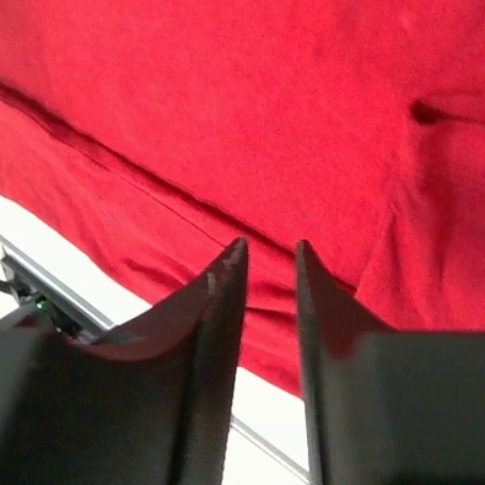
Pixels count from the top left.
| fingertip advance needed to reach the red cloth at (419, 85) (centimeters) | 5.9 |
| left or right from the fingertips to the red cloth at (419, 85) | right |
